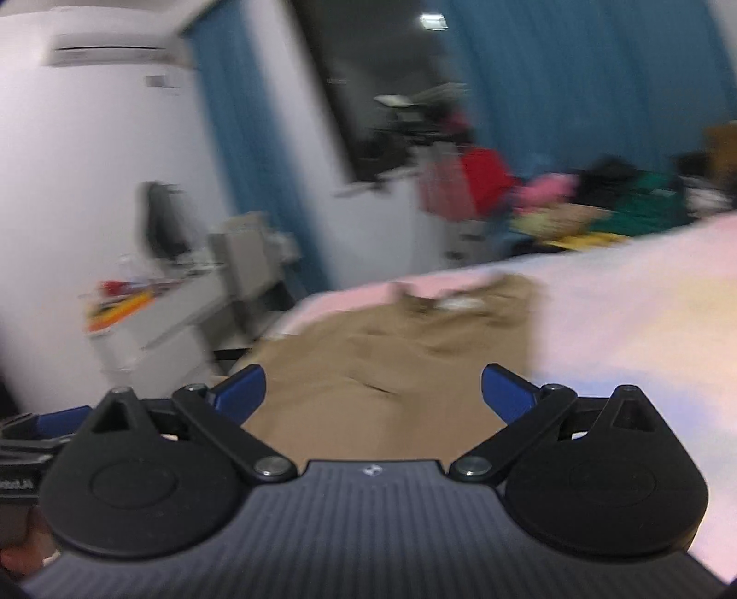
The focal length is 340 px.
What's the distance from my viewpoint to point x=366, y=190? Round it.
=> 1.9 m.
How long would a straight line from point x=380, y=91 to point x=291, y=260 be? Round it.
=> 1.1 m.
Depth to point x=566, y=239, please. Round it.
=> 1.1 m.
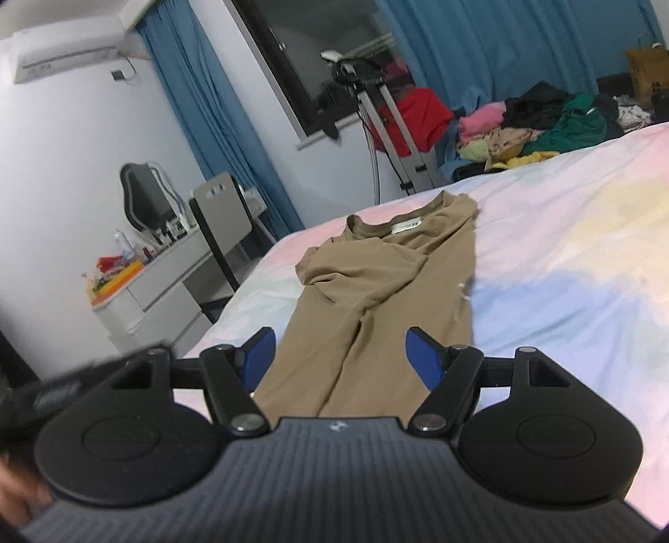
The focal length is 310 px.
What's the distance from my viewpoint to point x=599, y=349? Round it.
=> 0.2 m.
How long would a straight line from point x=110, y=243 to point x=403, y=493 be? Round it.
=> 1.8 m.
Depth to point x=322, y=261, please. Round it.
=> 0.5 m.
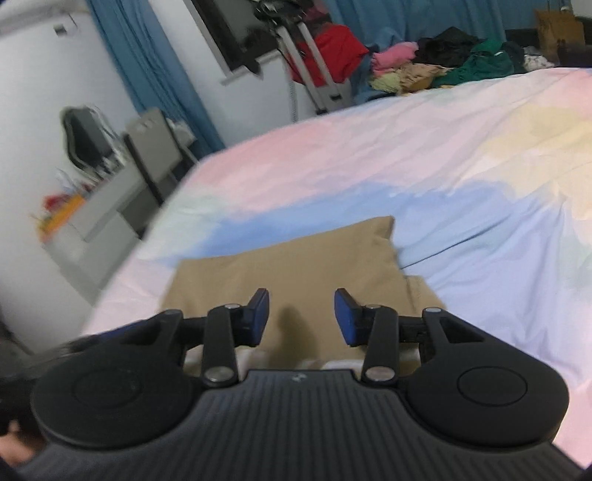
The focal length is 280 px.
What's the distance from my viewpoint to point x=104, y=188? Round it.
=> 1.1 m.
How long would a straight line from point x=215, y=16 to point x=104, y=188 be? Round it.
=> 1.4 m.
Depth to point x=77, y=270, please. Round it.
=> 0.9 m.
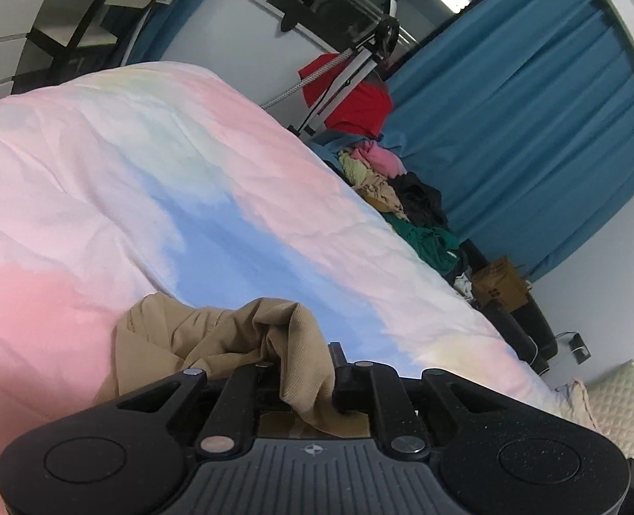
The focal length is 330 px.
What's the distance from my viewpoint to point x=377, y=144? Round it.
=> 1.4 m.
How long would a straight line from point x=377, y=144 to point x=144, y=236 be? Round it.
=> 1.3 m.
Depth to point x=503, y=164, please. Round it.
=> 1.6 m.
